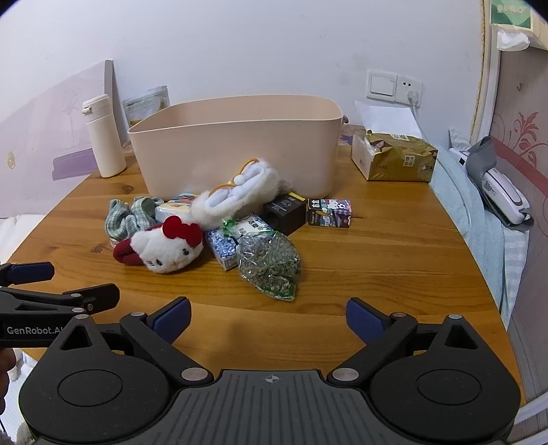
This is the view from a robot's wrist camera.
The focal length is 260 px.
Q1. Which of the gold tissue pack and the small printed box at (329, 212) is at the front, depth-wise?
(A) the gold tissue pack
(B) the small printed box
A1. B

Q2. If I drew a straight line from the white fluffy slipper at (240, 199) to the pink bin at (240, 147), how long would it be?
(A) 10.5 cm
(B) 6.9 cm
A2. B

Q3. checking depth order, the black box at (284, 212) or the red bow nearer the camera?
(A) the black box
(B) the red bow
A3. B

